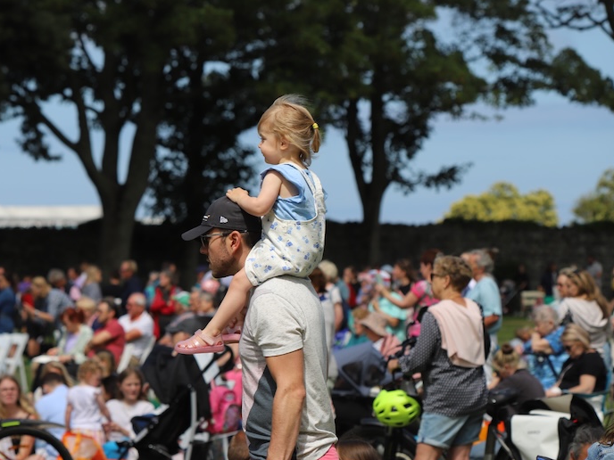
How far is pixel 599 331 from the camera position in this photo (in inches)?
646

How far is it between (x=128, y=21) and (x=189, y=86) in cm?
845

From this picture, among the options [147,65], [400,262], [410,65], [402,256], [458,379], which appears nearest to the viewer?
[458,379]

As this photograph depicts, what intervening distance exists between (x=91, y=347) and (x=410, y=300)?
12.5 ft

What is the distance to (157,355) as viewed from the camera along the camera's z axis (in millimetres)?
15046

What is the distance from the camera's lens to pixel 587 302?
659 inches

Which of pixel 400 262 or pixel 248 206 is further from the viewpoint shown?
pixel 400 262

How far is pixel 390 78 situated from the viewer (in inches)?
2120

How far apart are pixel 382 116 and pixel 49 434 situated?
156ft

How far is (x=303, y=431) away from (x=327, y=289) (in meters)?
12.3

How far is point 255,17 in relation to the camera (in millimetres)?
45612

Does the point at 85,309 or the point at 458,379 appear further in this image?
the point at 85,309

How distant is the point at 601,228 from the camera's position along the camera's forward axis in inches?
2706

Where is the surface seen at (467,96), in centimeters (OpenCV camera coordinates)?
(425, -354, 5140)

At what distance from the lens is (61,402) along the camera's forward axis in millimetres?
16834

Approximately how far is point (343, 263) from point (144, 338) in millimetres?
42375

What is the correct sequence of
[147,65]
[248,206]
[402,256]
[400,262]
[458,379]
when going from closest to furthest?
1. [248,206]
2. [458,379]
3. [400,262]
4. [147,65]
5. [402,256]

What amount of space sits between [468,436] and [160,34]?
33791mm

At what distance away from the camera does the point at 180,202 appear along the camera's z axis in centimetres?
5674

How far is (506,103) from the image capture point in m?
52.8

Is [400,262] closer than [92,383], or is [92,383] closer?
[92,383]

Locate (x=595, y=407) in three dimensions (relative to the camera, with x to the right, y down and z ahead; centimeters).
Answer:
(204, 126, 1373)

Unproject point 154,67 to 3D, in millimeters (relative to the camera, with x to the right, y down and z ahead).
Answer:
(-3478, -3723, 44215)
